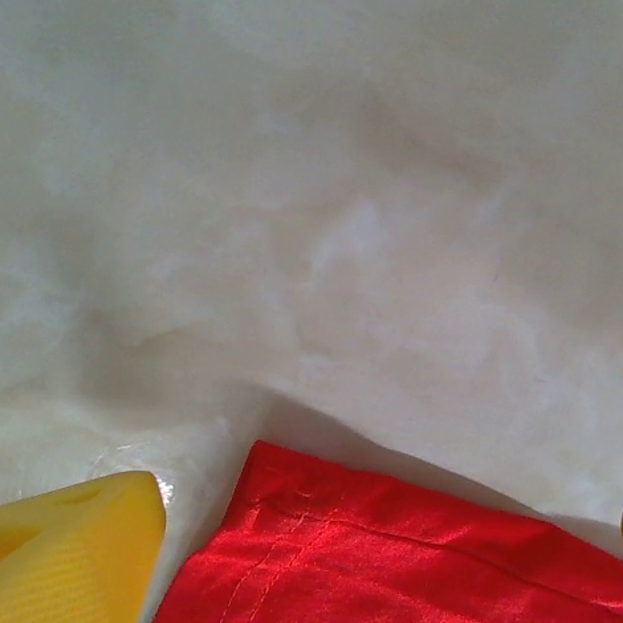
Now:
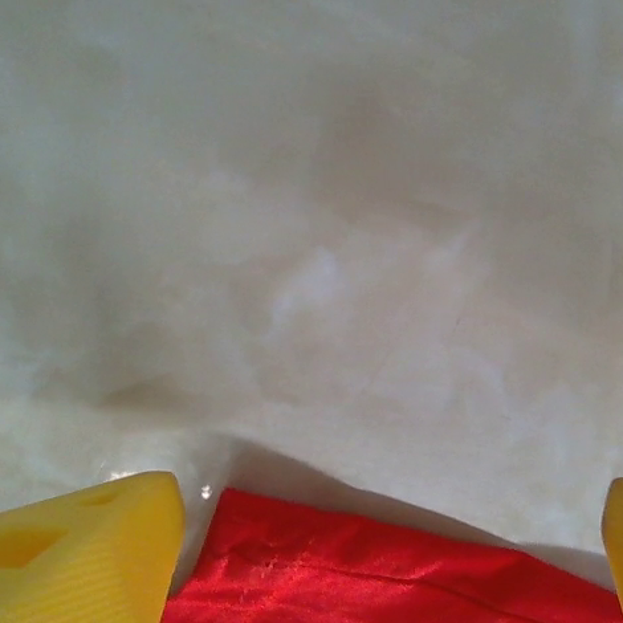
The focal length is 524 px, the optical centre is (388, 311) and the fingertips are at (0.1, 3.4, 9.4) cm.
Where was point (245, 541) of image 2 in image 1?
[277, 491]
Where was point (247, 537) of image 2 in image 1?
[278, 487]
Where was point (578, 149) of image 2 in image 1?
[620, 105]
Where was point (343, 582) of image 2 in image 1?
[372, 543]
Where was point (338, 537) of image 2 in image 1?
[368, 495]
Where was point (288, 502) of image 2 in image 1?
[319, 458]
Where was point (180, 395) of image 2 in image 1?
[216, 343]
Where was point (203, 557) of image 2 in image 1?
[233, 507]
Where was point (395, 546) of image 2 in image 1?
[424, 509]
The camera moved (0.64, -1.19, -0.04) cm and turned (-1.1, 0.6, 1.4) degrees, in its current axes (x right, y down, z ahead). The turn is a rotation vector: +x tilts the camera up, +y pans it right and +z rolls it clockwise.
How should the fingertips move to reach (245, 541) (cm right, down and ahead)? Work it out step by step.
Same point in image 1: (277, 491)
Lens distortion: small
Corrected for the turn = (277, 491) rotated by (1.1, -0.6, -1.4) degrees = (276, 483)
Shift in y = 483 − 541 = -58 px
Pixels from centre = 483 − 311 = 172 px
Depth = (focal length × move down − pixels from centre × move ahead) ÷ shift = (524 × (-1.19) − 172 × (-0.04)) ÷ (-58) = (-623.56 − (-6.88)) ÷ (-58) = -616.68 ÷ (-58) = 10.6 cm
Right of the camera = (x − centre x) × depth ÷ focal length = (245 − 388) × 10.6 ÷ 524 = -2.9 cm
Down from the camera = (y − centre y) × depth ÷ focal length = (541 − 311) × 10.6 ÷ 524 = 4.7 cm
Offset = (right, down, depth) − fingertips = (-2.9, 4.7, 10.6) − (0.1, 3.4, 9.4) = (-3.0, 1.3, 1.2) cm
Between the fingers? maybe
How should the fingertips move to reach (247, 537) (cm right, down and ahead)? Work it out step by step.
Same point in image 1: (278, 487)
Lens distortion: small
Corrected for the turn = (278, 487) rotated by (1.1, -0.6, -1.4) degrees = (277, 479)
Shift in y = 479 − 537 = -58 px
Pixels from centre = 479 − 311 = 168 px
Depth = (focal length × move down − pixels from centre × move ahead) ÷ shift = (524 × (-1.19) − 168 × (-0.04)) ÷ (-58) = (-623.56 − (-6.72)) ÷ (-58) = -616.84 ÷ (-58) = 10.6 cm
Right of the camera = (x − centre x) × depth ÷ focal length = (247 − 388) × 10.6 ÷ 524 = -2.9 cm
Down from the camera = (y − centre y) × depth ÷ focal length = (537 − 311) × 10.6 ÷ 524 = 4.6 cm
Offset = (right, down, depth) − fingertips = (-2.9, 4.6, 10.6) − (0.1, 3.4, 9.4) = (-3.0, 1.2, 1.2) cm
Between the fingers? maybe
